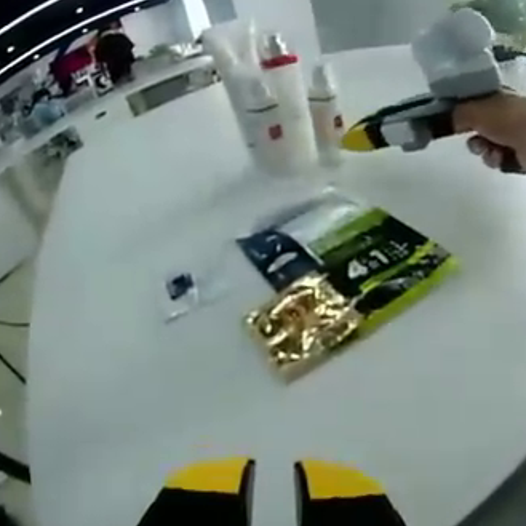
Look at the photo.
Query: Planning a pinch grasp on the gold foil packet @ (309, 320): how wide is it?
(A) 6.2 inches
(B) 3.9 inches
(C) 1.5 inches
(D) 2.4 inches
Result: (D)
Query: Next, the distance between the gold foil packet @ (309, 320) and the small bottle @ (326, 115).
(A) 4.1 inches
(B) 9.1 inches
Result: (B)
